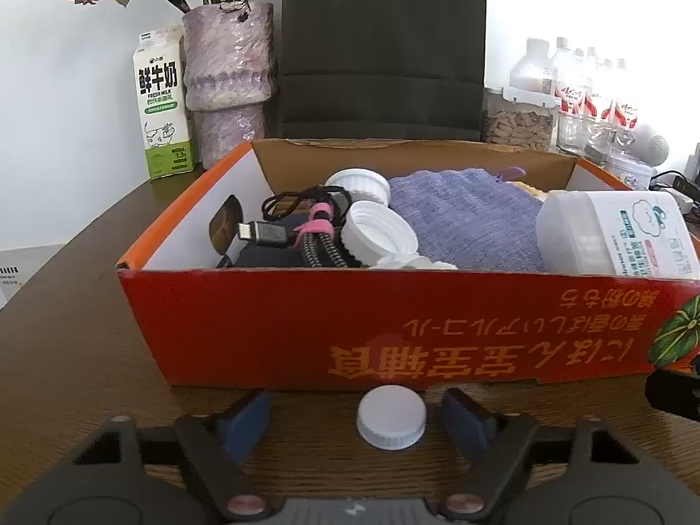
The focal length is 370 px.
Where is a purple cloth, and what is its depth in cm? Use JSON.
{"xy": [465, 220], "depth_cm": 21.3}
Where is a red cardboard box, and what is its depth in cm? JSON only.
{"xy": [410, 340], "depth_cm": 14.7}
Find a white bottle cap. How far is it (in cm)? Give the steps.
Location: (393, 422)
Edge pixels: (356, 418), (427, 418)
Size in pixels = 427 - 356 = 71 px
True size: about 3.0 cm
Distance from the camera = focal length * true size / size in pixels = 370 * 3.0 / 71 = 15.6 cm
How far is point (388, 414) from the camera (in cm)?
15.2
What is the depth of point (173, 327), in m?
0.145
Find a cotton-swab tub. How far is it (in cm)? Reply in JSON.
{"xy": [624, 235], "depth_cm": 14.2}
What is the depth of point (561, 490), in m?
0.057
